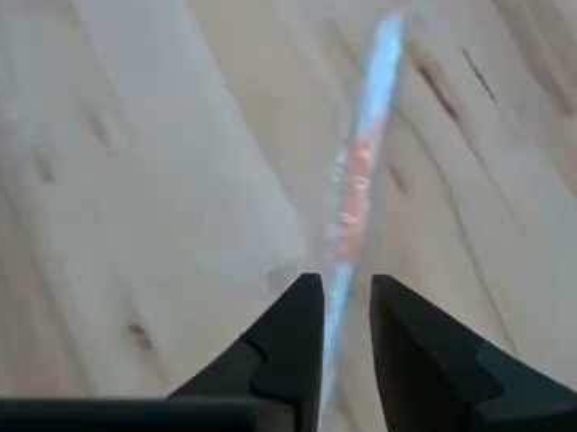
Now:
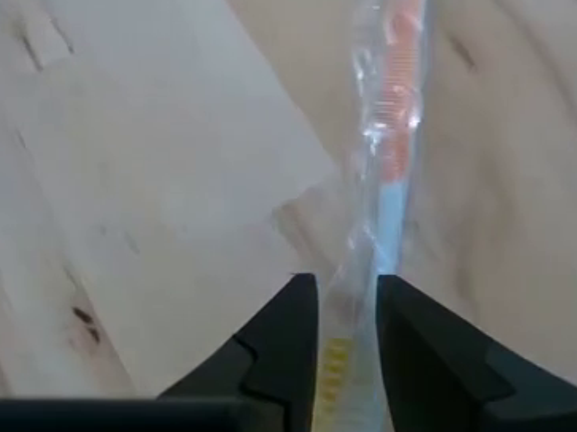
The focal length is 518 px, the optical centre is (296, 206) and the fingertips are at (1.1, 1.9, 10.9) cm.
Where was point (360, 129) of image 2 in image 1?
[328, 222]
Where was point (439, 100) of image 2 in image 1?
[379, 210]
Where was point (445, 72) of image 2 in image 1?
[385, 190]
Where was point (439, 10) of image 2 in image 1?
[386, 147]
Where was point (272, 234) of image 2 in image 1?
[265, 288]
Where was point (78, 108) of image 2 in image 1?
[138, 184]
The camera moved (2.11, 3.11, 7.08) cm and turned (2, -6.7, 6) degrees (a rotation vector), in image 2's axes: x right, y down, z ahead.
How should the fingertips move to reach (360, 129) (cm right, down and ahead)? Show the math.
Match in image 1: (328, 222)
Lens distortion: small
Without the rotation = (328, 222) rotated by (-2, 6.7, -6) degrees = (392, 234)
Parallax in y = 234 − 129 = 105 px
Pixels from centre = 234 − 206 = 28 px
Depth = (focal length × move down − pixels from centre × move ahead) ÷ parallax = (518 × 3.11 − 28 × 7.08) ÷ 105 = (1610.98 − 198.24) ÷ 105 = 1412.74 ÷ 105 = 13.5 cm
Right of the camera = (x − centre x) × depth ÷ focal length = (360 − 296) × 13.5 ÷ 518 = 1.7 cm
Down from the camera = (y − centre y) × depth ÷ focal length = (129 − 206) × 13.5 ÷ 518 = -2.0 cm
Offset = (right, down, depth) − fingertips = (1.7, -2.0, 13.5) − (1.1, 1.9, 10.9) = (0.6, -3.9, 2.6) cm
Between the fingers? no
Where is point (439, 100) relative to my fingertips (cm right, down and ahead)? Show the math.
Match in image 1: (379, 210)
Lens distortion: small
Without the rotation = (379, 210) rotated by (-2, 6.7, -6) degrees = (443, 216)
Parallax in y = 216 − 100 = 116 px
Pixels from centre = 216 − 206 = 10 px
Depth = (focal length × move down − pixels from centre × move ahead) ÷ parallax = (518 × 3.11 − 10 × 7.08) ÷ 116 = (1610.98 − 70.8) ÷ 116 = 1540.18 ÷ 116 = 13.3 cm
Right of the camera = (x − centre x) × depth ÷ focal length = (439 − 296) × 13.3 ÷ 518 = 3.7 cm
Down from the camera = (y − centre y) × depth ÷ focal length = (100 − 206) × 13.3 ÷ 518 = -2.7 cm
Offset = (right, down, depth) − fingertips = (3.7, -2.7, 13.3) − (1.1, 1.9, 10.9) = (2.6, -4.6, 2.4) cm
Between the fingers? no
